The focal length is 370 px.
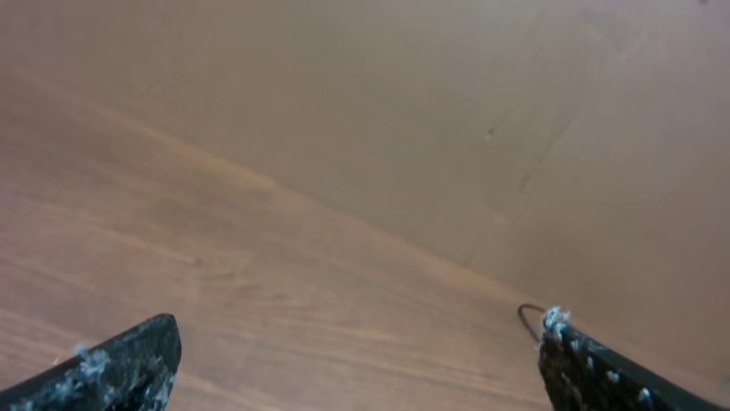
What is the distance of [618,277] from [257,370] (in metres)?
0.688

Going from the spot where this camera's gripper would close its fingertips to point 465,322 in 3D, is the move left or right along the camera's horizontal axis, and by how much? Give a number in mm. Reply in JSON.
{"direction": "right", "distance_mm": 139}

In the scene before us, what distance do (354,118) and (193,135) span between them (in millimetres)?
257

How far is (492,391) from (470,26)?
0.475 m

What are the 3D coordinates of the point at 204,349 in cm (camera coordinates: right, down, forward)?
(-13.1, 11.6, 29.9)

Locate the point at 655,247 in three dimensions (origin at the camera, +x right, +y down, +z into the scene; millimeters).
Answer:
(526, 75, 667)

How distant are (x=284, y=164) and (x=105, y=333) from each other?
374 mm

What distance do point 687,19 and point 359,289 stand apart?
1.940 feet

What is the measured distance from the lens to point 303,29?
524mm

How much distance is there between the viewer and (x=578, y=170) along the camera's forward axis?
0.609 meters

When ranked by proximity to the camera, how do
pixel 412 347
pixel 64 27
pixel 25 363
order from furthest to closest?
pixel 64 27 → pixel 412 347 → pixel 25 363

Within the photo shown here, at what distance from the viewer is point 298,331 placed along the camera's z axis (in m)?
0.362

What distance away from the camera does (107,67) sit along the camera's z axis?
545 millimetres

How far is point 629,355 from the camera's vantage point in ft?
2.222

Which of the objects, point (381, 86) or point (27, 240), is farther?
point (381, 86)

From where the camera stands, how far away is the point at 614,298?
0.714 m

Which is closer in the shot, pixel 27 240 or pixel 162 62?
pixel 27 240

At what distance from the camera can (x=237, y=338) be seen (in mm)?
322

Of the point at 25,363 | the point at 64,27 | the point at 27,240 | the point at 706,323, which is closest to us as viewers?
the point at 25,363

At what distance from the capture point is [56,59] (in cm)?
54.2

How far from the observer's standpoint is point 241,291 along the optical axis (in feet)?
1.218

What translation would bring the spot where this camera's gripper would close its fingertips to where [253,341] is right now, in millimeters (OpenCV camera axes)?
(-99, 87, 232)

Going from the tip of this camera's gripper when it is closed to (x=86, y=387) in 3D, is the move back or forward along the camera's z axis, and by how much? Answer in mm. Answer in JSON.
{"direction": "back", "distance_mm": 31}

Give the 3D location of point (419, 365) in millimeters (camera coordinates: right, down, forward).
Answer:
(57, 173, 400)

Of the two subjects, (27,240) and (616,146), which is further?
(616,146)

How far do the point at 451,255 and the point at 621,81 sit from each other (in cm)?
37.8

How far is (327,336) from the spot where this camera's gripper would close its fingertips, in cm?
29.8
